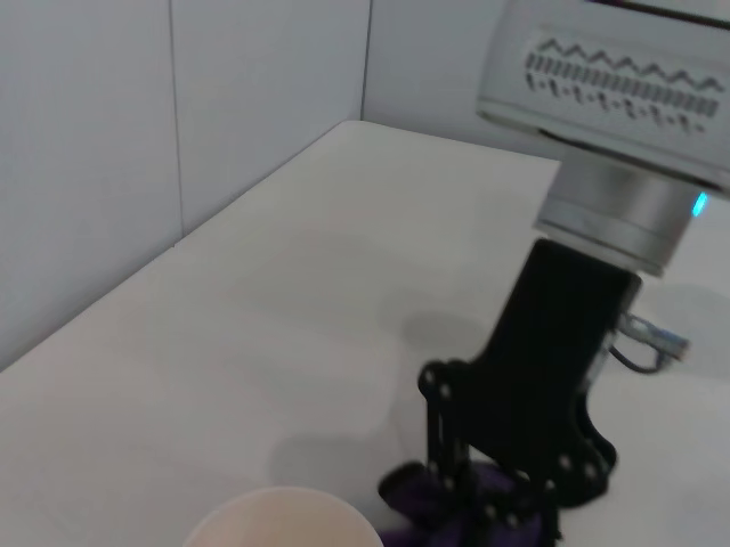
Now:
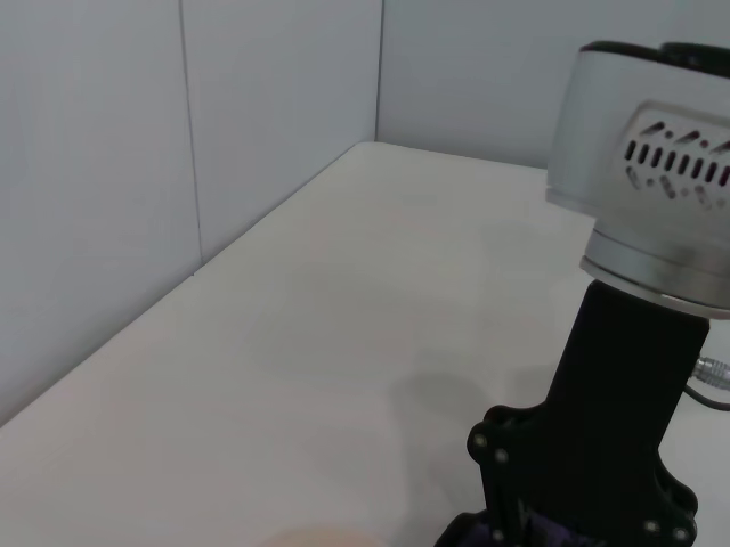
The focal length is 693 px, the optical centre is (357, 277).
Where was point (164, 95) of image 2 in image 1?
[149, 64]
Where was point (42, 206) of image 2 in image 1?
[23, 171]
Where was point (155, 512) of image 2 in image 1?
[129, 476]
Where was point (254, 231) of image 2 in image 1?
[236, 206]
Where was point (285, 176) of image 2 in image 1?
[269, 151]
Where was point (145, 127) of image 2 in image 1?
[129, 95]
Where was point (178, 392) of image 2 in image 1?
[155, 361]
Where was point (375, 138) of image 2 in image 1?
[361, 117]
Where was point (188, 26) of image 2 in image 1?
out of view
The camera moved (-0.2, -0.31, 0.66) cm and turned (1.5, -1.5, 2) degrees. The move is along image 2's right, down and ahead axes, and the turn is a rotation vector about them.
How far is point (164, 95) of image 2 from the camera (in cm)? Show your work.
Match in image 1: (149, 64)
Lens distortion: small
With the camera's turn undone = (149, 64) rotated by (-1.5, 1.5, -2) degrees = (163, 92)
Parallax in y = 92 - 95 = -3 px, too small to triangulate
Estimated depth ~ 49.2 cm
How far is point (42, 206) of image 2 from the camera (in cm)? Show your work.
Match in image 1: (23, 171)
Lens distortion: small
With the camera's turn undone = (23, 171) rotated by (-1.5, 1.5, -2) degrees = (43, 202)
Parallax in y = 202 - 206 = -4 px, too small to triangulate
Estimated depth ~ 41.4 cm
